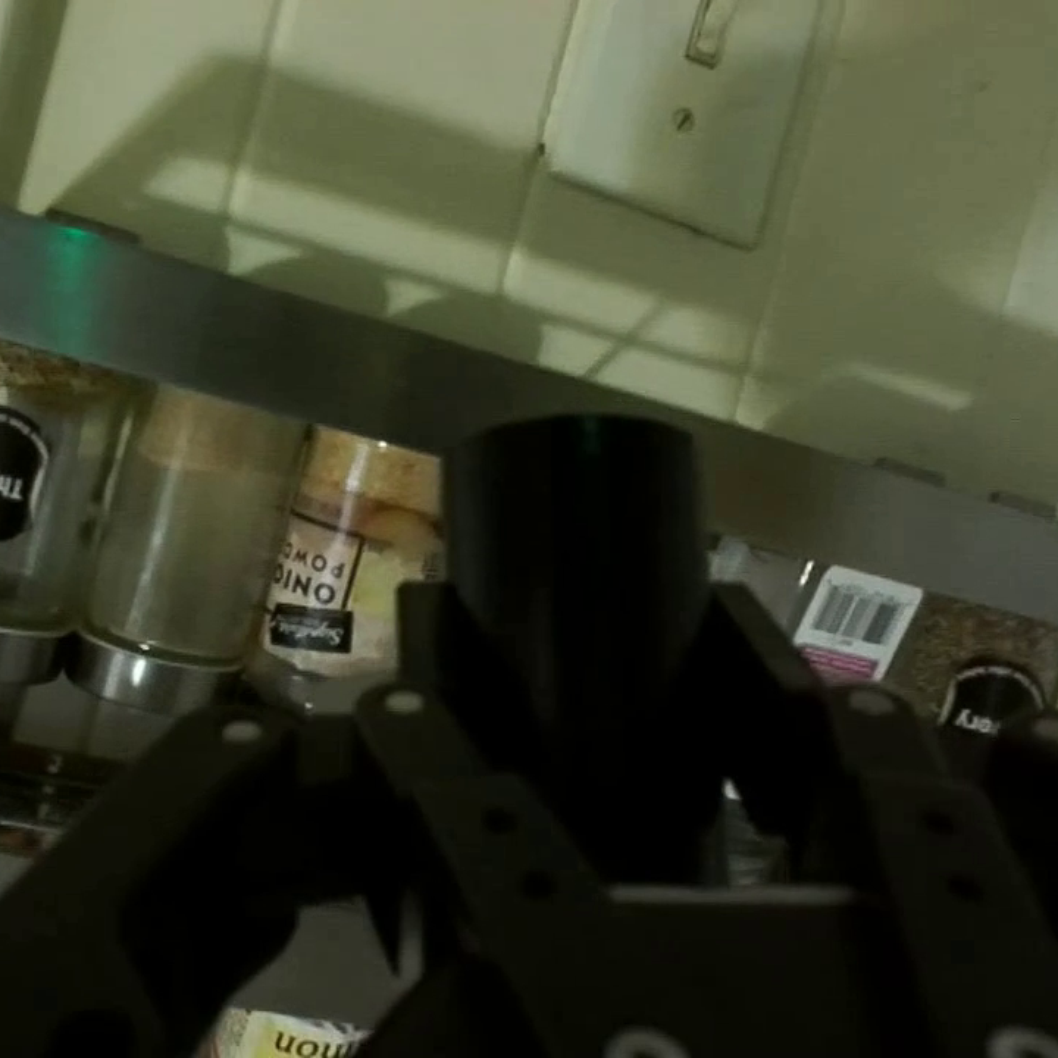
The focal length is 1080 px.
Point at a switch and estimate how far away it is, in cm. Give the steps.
Location: (685, 103)
Edge pixels: (561, 61), (790, 127)
Size in pixels = √((790 - 561)² + (127 - 61)²) = 238 px
Real size ≈ 7.5 cm
Depth = focal length × real size / size in pixels = 1080 × 7.5 / 238 = 34.0 cm
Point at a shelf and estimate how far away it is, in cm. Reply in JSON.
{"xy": [246, 335], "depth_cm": 21.4}
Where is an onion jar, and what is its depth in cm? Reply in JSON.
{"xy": [343, 572], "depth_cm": 26.1}
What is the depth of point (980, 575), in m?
0.257
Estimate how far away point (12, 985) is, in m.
0.083
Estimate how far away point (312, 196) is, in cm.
30.0
